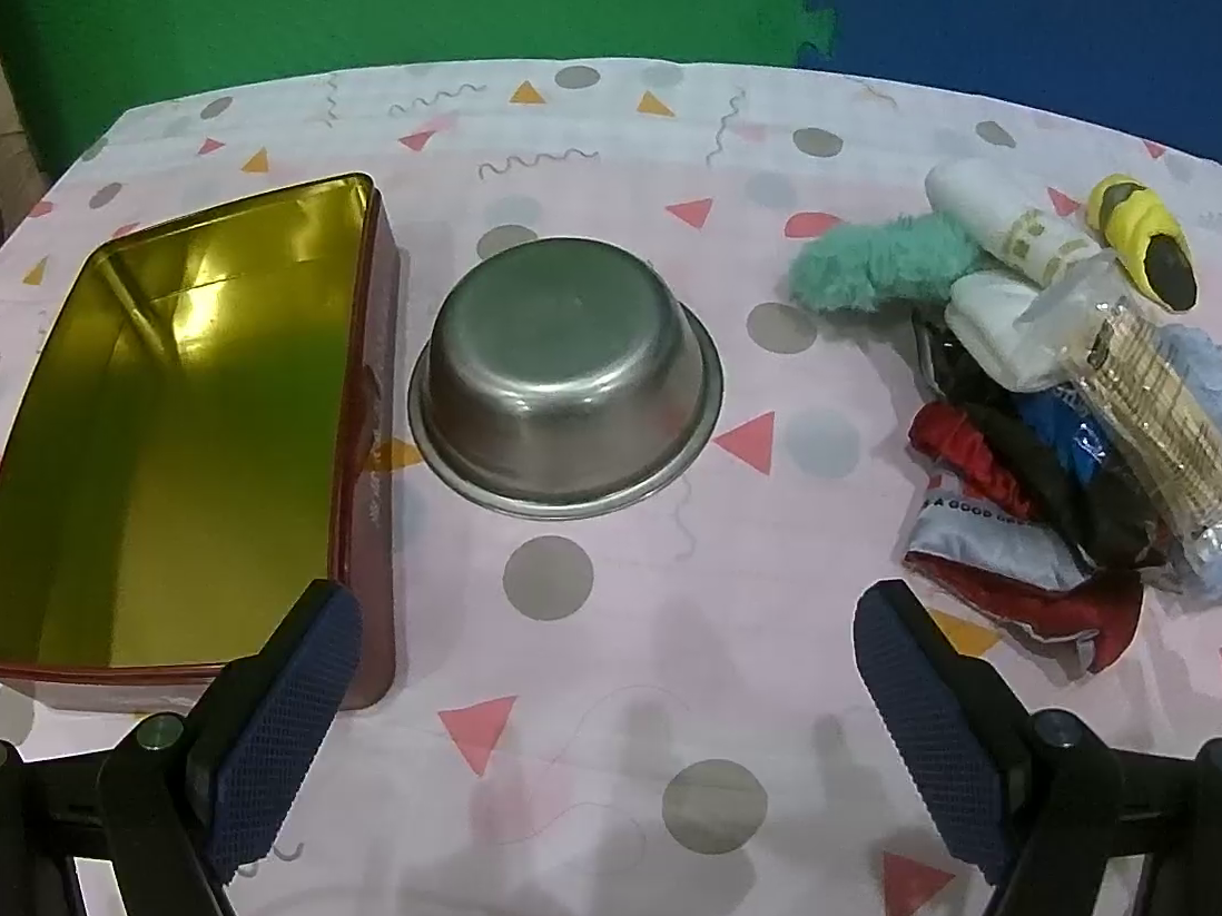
Would the centre of the photo get closer to the fuzzy teal cloth at <912, 258> if the fuzzy teal cloth at <912, 258> were nudged slightly leftward?
=> yes
Measured horizontally, which side edge of the photo is a shorter distance from the gold metal tray at <207, 404>: right or left?
=> left
Which side of the image centre has room free of the fuzzy teal cloth at <912, 258>, left or right?
=> left
